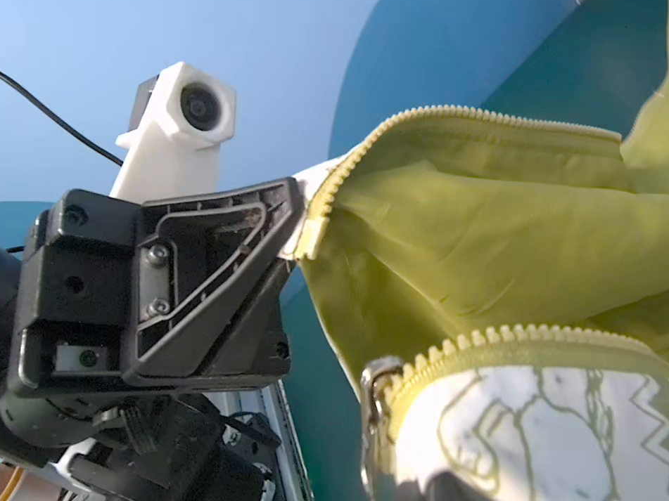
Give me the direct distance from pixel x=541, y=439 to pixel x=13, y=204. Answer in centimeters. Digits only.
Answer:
67.9
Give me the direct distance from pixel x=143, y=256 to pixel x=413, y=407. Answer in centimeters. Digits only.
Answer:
12.4
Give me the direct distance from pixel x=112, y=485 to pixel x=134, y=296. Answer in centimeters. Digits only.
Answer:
23.4
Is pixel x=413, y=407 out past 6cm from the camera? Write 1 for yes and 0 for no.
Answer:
1
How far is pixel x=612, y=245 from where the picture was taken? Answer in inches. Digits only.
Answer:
6.6
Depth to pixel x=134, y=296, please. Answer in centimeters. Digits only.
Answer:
18.7
